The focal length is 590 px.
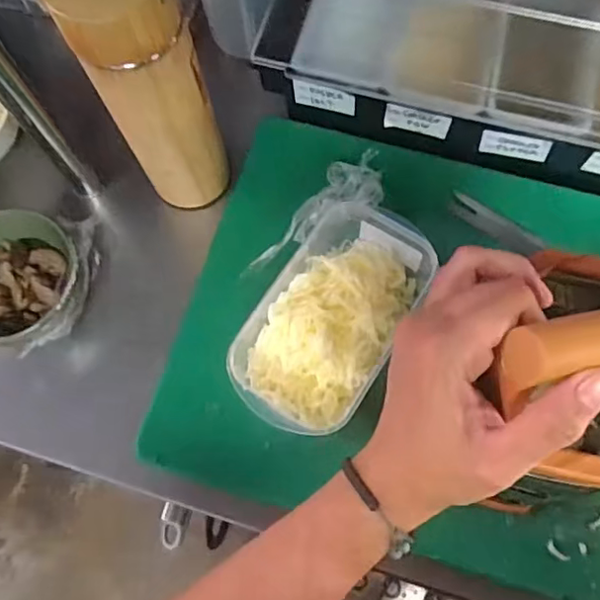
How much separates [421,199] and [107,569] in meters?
1.127

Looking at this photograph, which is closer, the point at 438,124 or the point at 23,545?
the point at 438,124

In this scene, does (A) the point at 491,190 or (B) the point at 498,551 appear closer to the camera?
(B) the point at 498,551

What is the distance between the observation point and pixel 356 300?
40.1cm

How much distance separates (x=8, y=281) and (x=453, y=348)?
36.6 cm

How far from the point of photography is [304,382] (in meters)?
0.413

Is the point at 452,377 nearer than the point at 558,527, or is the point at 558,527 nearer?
the point at 452,377

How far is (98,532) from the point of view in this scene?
1264 millimetres

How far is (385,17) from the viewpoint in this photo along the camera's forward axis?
457 mm

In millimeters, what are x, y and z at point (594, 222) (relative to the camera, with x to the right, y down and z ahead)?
(237, -62, 475)

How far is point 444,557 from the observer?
0.398m

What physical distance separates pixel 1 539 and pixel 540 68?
1377 mm

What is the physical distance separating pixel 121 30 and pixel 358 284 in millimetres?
211

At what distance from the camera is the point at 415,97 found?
436 mm

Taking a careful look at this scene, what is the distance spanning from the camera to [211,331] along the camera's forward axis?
1.495 ft

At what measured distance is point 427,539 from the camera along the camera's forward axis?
0.400 metres

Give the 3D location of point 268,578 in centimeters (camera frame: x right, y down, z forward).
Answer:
(-1.4, 12.5, 27.1)

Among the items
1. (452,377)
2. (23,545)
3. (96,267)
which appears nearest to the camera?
(452,377)

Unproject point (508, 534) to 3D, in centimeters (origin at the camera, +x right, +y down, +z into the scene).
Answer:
(14.0, 15.7, 40.3)

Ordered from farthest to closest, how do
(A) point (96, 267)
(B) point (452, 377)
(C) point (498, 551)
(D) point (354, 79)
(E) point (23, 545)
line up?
(E) point (23, 545), (A) point (96, 267), (D) point (354, 79), (C) point (498, 551), (B) point (452, 377)

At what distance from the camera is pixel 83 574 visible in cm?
127.4

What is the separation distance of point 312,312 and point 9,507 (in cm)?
120.6

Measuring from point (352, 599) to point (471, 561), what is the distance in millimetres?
907
